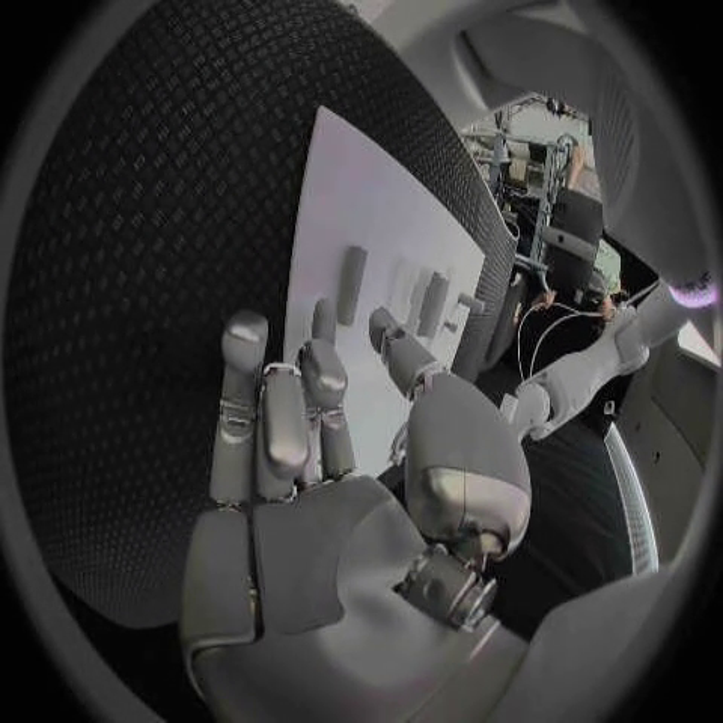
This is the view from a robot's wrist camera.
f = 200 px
[request] Find the board. Give the pixel, then the depth in inches. Don't guess: give "can't see it" if it isn't shown.
[reply] (362,198), 5.3 inches
[request] Locate any bar and estimate the distance from the camera (inches). Don't guess: give "can't see it" if it isn't shown.
[reply] (350,282), 5.7 inches
[request] Could you check if point (283,277) is closer to the camera than 9.1 inches? True or false?
[reply] true
